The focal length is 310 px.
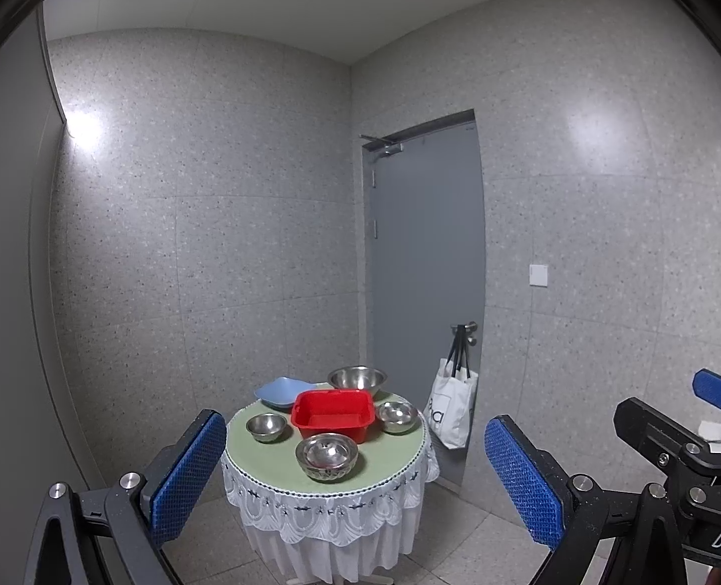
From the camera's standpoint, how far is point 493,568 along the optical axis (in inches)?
32.19

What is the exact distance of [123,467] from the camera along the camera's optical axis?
3.128ft

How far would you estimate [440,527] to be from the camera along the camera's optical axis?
111.9 cm

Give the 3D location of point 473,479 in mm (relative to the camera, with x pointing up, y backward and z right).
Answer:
(-937, -1297, 586)

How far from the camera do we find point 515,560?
82.9 centimetres

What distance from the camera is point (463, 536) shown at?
3.422ft

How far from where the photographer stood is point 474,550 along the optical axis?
0.94 metres

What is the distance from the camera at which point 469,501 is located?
129.7cm

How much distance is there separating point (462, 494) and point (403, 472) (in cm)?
103.2

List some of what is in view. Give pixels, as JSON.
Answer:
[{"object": "small round table", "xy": [253, 448]}, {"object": "blue square plate", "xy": [281, 391]}, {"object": "red square basin", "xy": [332, 414]}, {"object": "large steel bowl", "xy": [357, 379]}, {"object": "grey door", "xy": [425, 257]}, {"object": "white tote bag", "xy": [450, 409]}]

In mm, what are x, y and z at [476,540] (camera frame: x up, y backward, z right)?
(-1116, -1005, 547)

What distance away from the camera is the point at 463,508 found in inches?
48.80
